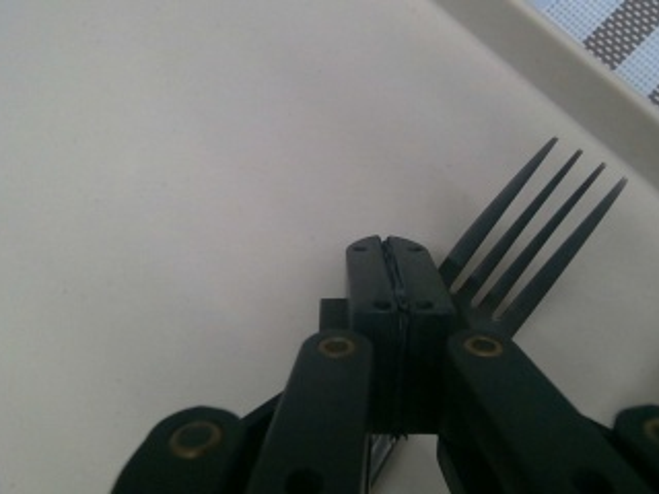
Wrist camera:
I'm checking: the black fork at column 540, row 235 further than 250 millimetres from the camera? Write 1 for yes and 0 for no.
0
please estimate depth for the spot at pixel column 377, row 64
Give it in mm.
~122 millimetres
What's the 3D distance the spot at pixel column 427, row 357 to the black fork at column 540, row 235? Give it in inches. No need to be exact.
~2 inches
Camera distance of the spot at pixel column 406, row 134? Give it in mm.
~119 millimetres
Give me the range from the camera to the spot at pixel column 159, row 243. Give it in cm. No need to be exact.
~12 centimetres
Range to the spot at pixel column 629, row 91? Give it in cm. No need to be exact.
~10 centimetres
